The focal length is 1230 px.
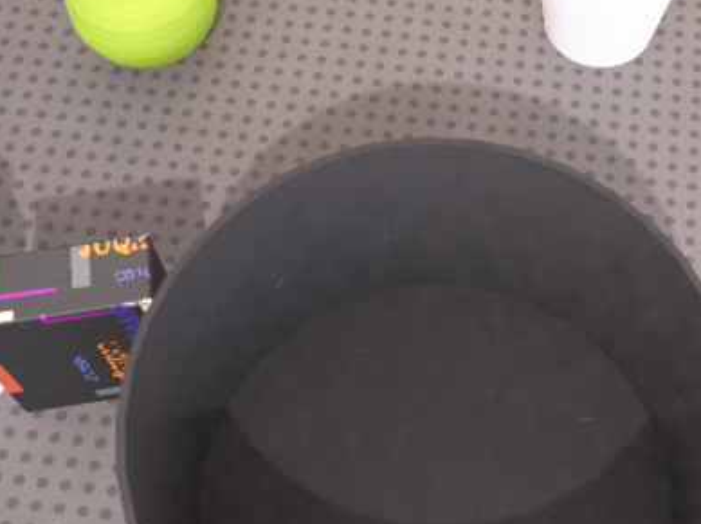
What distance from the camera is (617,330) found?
487mm

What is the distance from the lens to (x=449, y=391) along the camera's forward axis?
51.0cm

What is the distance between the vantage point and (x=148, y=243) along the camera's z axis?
456mm

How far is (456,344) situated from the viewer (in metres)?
0.519

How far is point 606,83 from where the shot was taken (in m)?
0.576

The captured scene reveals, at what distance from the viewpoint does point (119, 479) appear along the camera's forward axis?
389 millimetres

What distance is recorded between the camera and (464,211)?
474 millimetres

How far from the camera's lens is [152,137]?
0.579 m

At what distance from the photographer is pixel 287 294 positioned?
1.632 feet
